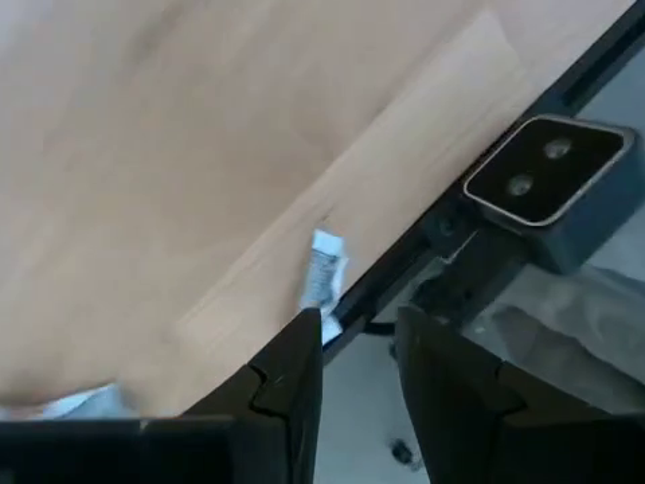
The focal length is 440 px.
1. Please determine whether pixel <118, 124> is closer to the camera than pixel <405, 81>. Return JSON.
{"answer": true}
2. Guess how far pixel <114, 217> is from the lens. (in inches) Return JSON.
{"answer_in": 5.7}
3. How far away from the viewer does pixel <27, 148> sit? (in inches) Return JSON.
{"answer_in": 5.1}
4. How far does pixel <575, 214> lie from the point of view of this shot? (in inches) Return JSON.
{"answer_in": 5.4}
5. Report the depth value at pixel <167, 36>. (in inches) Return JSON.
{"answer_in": 5.2}
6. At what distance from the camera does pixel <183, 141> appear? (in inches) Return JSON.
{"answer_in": 5.7}
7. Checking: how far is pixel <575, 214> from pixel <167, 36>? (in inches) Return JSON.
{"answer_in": 5.5}
